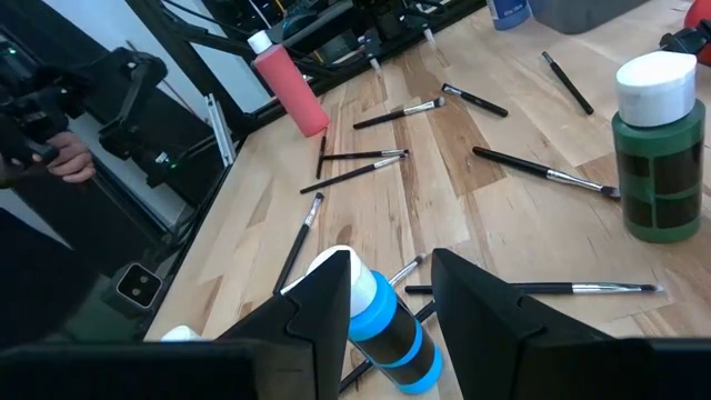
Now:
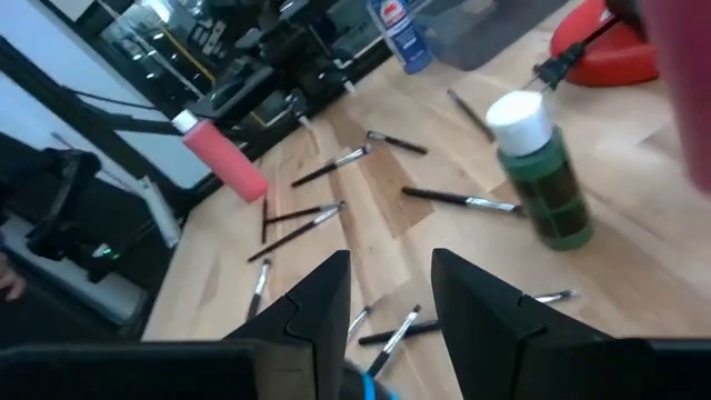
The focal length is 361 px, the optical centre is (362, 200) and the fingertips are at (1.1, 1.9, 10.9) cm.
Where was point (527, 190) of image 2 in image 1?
[635, 168]
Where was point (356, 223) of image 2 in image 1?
[417, 175]
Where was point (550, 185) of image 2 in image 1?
[667, 166]
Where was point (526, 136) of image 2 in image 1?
[660, 104]
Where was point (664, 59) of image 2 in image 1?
out of view
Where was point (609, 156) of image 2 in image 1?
out of view
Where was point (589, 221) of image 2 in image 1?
[697, 216]
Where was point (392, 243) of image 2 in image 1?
[455, 202]
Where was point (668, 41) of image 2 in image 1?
out of view
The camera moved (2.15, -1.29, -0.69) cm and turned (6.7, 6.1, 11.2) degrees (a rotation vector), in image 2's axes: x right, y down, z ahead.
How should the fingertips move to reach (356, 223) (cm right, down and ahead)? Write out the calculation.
Same point in image 1: (417, 175)
Lens distortion: small
With the camera's turn undone = (417, 175) rotated by (-6.7, -6.1, -11.2) degrees = (377, 211)
Disparity in x = 377 - 356 = 21 px
Pixels from centre = 377 - 362 = 15 px
Depth = (focal length × move right - pixels from centre × move ahead) / disparity = (361 × 2.15 - 15 × (-0.69)) / 21 = (776.15 - (-10.35)) / 21 = 786.5 / 21 = 37.5 cm
Right of the camera = (x - centre x) × depth / focal length = (356 - 362) × 37.5 / 361 = -0.6 cm
Down from the camera = (y - centre y) × depth / focal length = (223 - 200) × 37.5 / 361 = 2.4 cm
From the fingertips = (right, down, depth) - fingertips = (-0.6, 2.4, 37.5) - (1.1, 1.9, 10.9) = (-1.7, 0.5, 26.6) cm
Between the fingers? no
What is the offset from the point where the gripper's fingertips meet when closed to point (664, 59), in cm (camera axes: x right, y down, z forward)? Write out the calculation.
Same point in image 1: out of view, so can't triangulate
Depth ≈ 15.8 cm
Right of the camera ≈ 13.4 cm
Down from the camera ≈ -6.3 cm
From the fingertips = (right, down, depth) - fingertips = (13.4, -6.3, 15.8) - (1.1, 1.9, 10.9) = (12.3, -8.2, 4.9) cm
Between the fingers? no
